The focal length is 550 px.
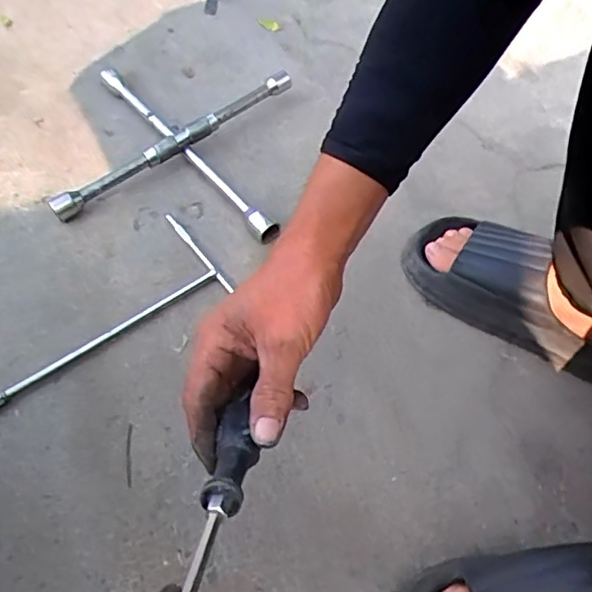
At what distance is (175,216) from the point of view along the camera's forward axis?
2.070ft

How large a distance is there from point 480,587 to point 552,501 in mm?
135

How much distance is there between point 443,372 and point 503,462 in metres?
0.10

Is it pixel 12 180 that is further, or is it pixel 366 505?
pixel 12 180

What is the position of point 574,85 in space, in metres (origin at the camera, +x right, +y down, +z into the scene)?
(0.428, -0.324, 0.849)

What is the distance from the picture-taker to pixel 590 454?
0.53 metres

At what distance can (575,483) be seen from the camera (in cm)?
51.9

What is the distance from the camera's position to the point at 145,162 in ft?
2.12

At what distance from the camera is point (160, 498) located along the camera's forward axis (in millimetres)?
492

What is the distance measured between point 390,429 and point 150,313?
0.27 metres

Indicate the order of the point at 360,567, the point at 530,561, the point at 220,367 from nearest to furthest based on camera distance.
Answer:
the point at 220,367, the point at 530,561, the point at 360,567

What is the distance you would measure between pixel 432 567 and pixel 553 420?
0.20m

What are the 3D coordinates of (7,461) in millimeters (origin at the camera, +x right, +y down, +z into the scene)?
(-258, 148, 493)

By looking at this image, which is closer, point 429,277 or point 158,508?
point 158,508

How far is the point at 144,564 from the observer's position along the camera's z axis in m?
0.46

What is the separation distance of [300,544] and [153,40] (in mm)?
679

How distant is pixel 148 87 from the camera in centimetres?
73.0

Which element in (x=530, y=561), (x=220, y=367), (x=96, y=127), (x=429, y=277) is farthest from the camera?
(x=96, y=127)

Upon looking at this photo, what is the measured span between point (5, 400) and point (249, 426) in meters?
0.31

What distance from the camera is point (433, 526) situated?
0.49m

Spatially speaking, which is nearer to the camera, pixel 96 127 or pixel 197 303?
pixel 197 303

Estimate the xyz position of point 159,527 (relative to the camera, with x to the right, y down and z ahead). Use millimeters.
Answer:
(-119, 201, 478)

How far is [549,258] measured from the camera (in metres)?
0.56
